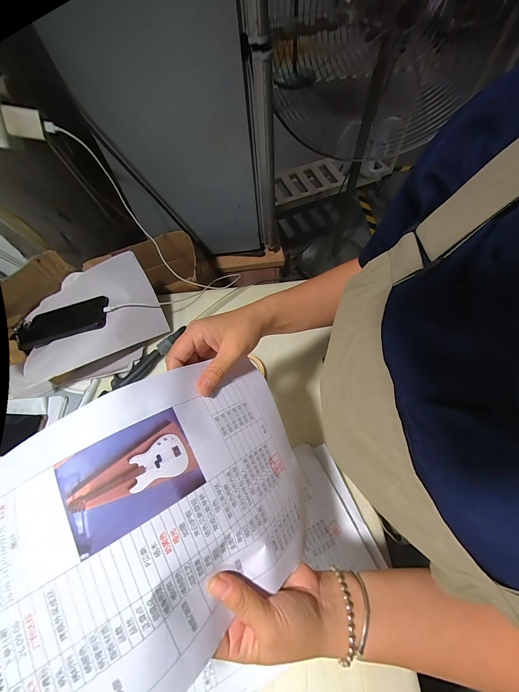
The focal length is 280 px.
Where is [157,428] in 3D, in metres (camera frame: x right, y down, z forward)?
(-0.084, 0.068, 0.231)

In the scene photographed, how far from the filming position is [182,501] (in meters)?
0.21

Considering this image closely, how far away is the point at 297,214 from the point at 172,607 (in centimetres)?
173.4

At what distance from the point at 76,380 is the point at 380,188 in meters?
1.79

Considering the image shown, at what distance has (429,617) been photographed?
23.3 cm

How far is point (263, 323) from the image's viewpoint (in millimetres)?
297

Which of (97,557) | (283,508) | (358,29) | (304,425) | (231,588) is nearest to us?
(97,557)

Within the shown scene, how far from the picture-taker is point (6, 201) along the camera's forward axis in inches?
19.57

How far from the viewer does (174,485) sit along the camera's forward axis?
0.714ft

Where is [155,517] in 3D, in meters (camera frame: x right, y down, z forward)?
(-0.077, 0.127, 0.205)

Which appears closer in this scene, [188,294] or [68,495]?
[68,495]

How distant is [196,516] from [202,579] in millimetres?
43

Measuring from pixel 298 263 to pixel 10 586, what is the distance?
148.5cm

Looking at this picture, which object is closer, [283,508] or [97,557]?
[97,557]

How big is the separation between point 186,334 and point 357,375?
0.526ft

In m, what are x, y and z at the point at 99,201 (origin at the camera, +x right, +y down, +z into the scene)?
(-0.411, -0.372, 0.714)

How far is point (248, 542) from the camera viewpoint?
8.97 inches

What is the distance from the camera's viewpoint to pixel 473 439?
0.15 m

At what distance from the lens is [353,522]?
40.7 cm

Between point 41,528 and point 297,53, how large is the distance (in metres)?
2.06

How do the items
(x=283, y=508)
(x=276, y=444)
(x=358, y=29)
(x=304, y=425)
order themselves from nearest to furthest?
(x=283, y=508) < (x=276, y=444) < (x=304, y=425) < (x=358, y=29)

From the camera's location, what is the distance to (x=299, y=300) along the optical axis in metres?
0.32
